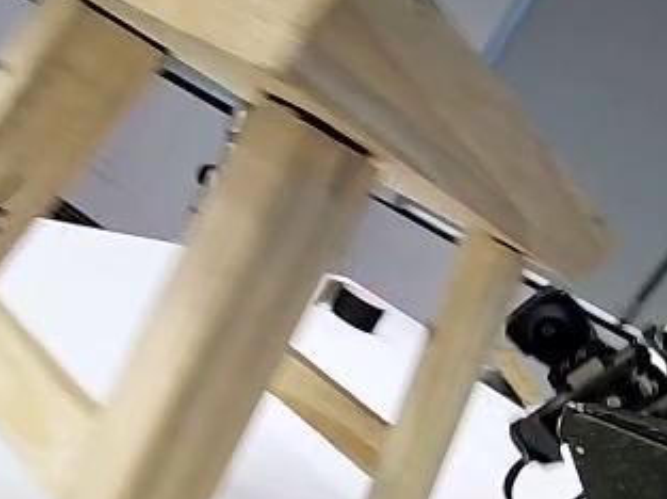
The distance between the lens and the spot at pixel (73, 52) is 20.9 cm.
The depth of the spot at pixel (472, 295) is 29.8 cm.
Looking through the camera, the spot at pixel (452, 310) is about 30.1 cm away.
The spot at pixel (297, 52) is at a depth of 11.6 cm.
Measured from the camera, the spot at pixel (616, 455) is 8.5 cm away.
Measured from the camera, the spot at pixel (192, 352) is 13.8 cm away.
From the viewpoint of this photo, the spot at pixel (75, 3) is 20.5 cm away.
